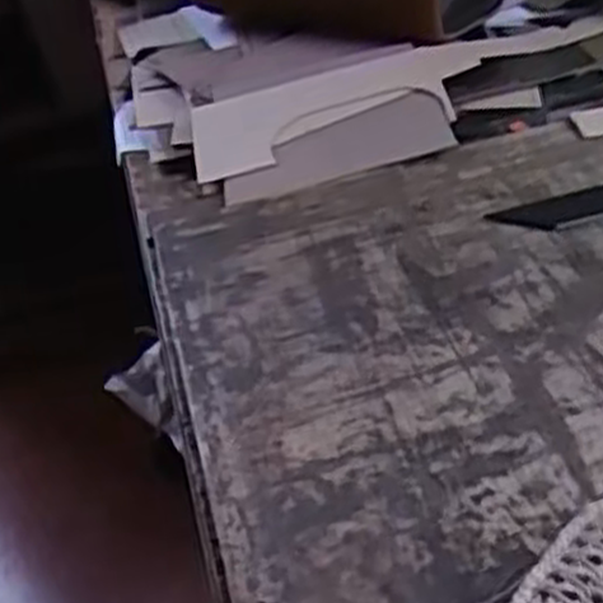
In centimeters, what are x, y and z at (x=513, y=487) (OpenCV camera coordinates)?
(10.2, 9.0, 48.1)

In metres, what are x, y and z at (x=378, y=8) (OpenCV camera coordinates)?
(0.089, -0.335, 1.159)

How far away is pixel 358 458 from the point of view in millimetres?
513

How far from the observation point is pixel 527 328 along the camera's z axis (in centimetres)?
57.8

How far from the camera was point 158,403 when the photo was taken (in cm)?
123.0

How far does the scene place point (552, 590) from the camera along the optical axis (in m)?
0.36

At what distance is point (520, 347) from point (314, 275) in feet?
0.51

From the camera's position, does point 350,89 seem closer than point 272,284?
No

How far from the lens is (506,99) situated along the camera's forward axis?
864 millimetres

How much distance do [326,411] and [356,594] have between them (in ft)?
0.40

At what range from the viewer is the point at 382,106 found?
83.6 centimetres

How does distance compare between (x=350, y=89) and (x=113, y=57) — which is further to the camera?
(x=113, y=57)

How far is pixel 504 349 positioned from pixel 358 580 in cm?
17.5

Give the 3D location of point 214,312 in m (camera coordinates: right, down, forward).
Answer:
(-0.054, 0.007, 0.639)

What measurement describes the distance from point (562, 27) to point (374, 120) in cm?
26.4

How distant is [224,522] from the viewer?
19.46 inches

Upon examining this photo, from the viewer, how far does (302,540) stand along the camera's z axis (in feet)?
1.56

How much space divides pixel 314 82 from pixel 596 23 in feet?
0.96

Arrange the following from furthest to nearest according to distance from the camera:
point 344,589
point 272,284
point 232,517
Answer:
point 272,284 → point 232,517 → point 344,589

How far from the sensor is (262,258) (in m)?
0.68

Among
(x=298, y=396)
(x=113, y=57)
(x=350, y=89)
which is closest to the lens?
(x=298, y=396)

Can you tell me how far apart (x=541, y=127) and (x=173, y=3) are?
50.7cm
